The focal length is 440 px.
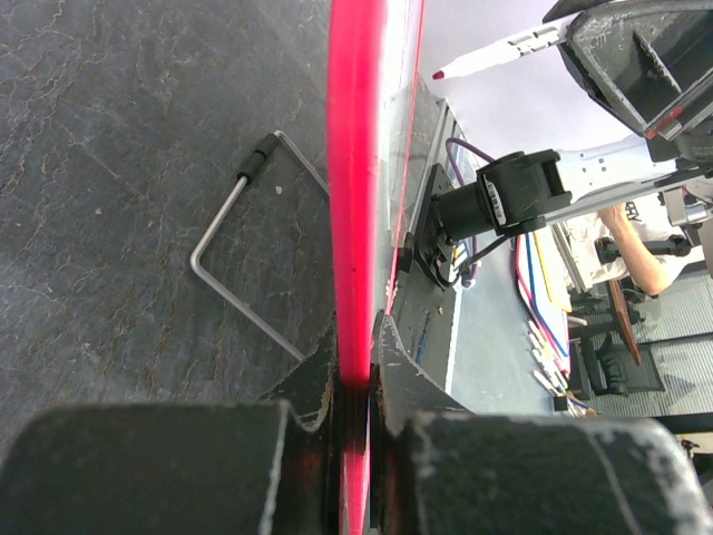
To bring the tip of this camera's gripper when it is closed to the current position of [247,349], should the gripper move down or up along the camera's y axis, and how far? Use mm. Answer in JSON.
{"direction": "down", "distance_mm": 29}

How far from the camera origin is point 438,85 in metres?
0.74

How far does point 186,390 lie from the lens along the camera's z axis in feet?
0.72

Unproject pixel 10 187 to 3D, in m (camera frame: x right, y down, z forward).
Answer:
(-0.147, -0.034, 0.180)

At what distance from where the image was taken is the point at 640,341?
166.50 inches

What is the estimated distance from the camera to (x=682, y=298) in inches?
166.15

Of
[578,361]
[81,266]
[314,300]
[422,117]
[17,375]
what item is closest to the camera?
[17,375]

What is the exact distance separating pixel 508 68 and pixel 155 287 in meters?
0.67

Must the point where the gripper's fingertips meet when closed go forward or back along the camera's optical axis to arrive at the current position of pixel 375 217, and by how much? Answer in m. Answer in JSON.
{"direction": "back", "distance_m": 0.084}

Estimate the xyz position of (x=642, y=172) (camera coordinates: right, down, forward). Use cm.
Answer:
(31.8, -11.0, 49.4)

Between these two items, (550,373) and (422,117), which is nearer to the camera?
(422,117)

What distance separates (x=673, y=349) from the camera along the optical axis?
4.06 meters

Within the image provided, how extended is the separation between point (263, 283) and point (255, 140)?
108mm

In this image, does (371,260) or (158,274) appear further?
(158,274)

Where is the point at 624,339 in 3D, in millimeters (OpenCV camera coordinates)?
(1987, 539, 3297)

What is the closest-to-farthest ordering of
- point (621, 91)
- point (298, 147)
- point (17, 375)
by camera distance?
1. point (17, 375)
2. point (621, 91)
3. point (298, 147)

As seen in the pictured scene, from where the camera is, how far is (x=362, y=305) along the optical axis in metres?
0.08

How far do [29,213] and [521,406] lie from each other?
64.7cm

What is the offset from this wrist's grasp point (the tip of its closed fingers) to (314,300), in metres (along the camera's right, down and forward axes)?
(-0.033, 0.004, 0.173)

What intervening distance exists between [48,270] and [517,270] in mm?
764

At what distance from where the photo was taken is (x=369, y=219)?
0.06 meters

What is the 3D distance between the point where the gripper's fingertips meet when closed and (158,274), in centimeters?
12.9

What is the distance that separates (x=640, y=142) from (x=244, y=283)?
47.9 centimetres

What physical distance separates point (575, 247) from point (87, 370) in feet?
5.03

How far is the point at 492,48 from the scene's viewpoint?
19.4 cm

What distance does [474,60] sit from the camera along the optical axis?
0.633 feet

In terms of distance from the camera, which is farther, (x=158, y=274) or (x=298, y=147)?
(x=298, y=147)
